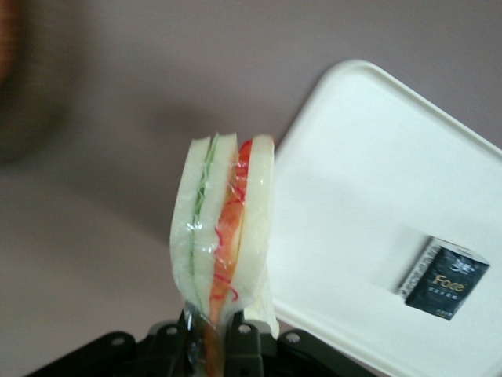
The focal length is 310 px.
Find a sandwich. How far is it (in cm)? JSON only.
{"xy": [224, 228], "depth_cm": 12.4}
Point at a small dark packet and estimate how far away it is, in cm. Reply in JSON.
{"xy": [445, 278], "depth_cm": 29.9}
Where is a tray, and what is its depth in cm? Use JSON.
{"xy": [345, 181], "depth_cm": 29.6}
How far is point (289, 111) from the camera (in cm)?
28.2
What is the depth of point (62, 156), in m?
0.306
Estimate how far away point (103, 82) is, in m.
0.282
